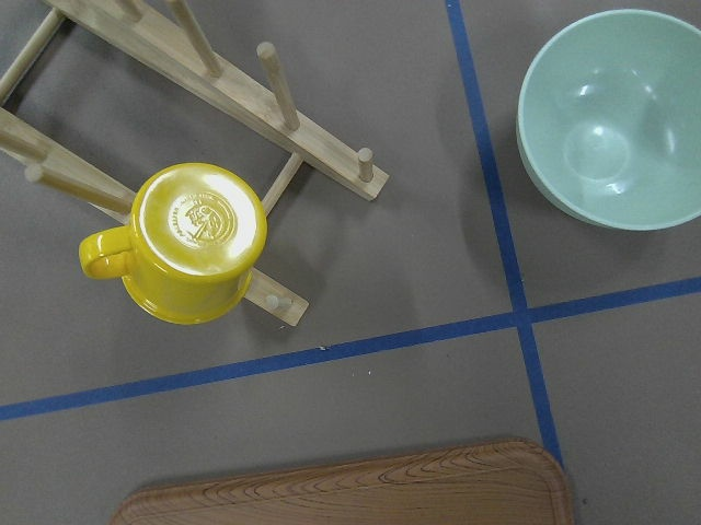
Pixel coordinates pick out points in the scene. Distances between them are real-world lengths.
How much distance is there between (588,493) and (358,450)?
152 mm

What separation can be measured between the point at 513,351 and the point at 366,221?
0.133 m

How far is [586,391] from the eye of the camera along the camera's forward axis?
33.6 centimetres

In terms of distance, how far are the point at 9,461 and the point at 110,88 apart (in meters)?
0.274

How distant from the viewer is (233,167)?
0.361 meters

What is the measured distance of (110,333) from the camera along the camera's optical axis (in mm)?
356

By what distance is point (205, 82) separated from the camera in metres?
0.320

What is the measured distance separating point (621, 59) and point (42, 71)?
40.3cm

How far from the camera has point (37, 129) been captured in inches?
14.63

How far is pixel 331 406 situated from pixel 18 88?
0.327m

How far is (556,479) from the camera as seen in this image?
0.319 metres

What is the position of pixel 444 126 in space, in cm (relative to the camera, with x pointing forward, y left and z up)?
(35.7, -6.6, 9.7)

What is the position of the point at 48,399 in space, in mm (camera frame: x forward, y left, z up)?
(353, 210, -94)

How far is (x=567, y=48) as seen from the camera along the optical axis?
30.9cm

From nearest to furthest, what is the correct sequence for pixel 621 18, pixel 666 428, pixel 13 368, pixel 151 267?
1. pixel 151 267
2. pixel 621 18
3. pixel 666 428
4. pixel 13 368

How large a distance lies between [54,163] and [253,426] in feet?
0.681

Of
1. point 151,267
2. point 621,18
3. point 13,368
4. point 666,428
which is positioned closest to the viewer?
point 151,267

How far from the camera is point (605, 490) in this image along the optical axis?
32.9 centimetres

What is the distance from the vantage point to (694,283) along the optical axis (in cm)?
33.8

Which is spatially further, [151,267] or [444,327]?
[444,327]

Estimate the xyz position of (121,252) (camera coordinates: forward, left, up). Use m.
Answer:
(0.255, 0.115, 0.006)

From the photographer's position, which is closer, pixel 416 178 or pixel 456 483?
pixel 456 483

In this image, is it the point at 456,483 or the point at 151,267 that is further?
the point at 456,483
